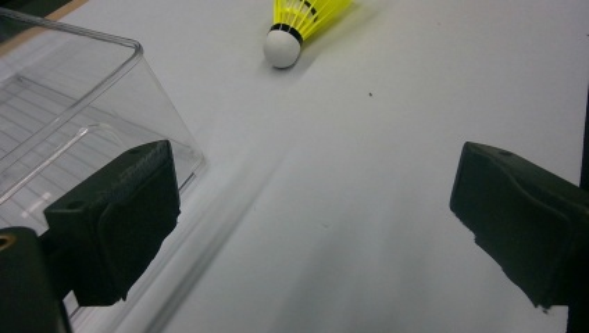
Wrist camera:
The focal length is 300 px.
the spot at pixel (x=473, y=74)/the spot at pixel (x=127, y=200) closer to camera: The spot at pixel (x=127, y=200)
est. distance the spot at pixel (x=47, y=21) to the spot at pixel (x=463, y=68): 244 mm
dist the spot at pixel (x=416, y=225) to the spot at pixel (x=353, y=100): 92 mm
